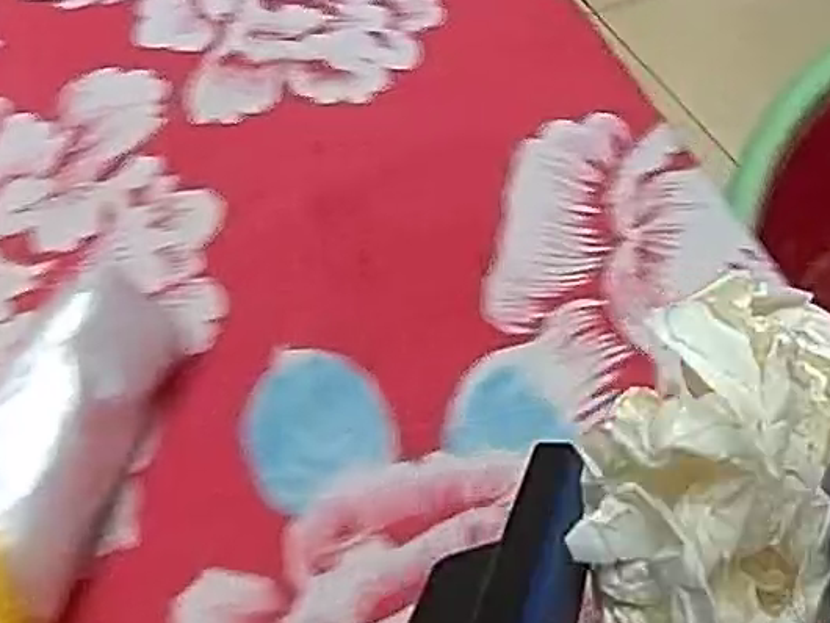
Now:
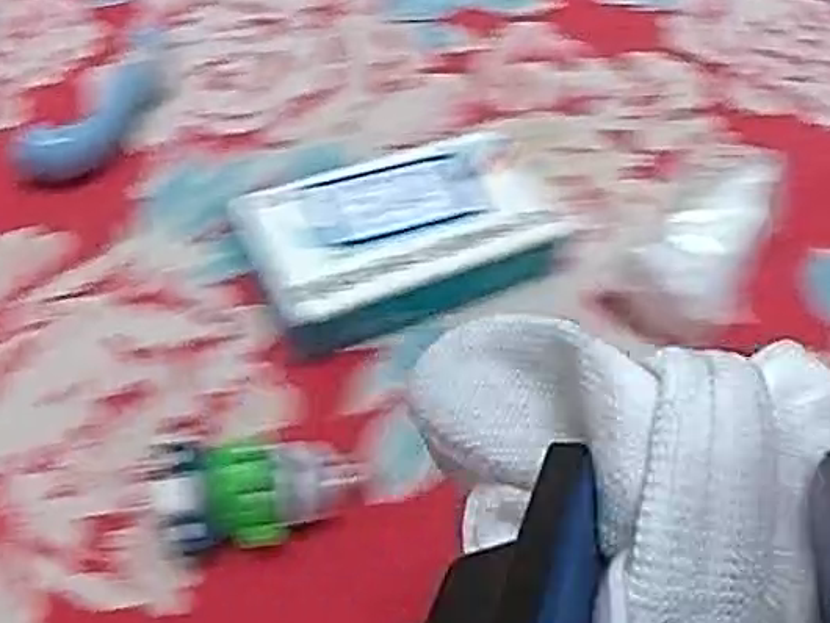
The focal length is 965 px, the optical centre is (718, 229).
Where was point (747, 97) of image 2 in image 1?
[216, 97]
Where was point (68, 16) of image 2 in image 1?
out of view
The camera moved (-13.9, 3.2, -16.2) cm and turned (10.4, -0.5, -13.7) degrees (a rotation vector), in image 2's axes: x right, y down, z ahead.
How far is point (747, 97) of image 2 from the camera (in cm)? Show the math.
In image 1: (216, 97)
Lens distortion: too large to triangulate
Depth by eye ≈ 40.7 cm
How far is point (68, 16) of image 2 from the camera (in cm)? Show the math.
In image 1: out of view, so can't triangulate
Depth by eye ≈ 31.1 cm
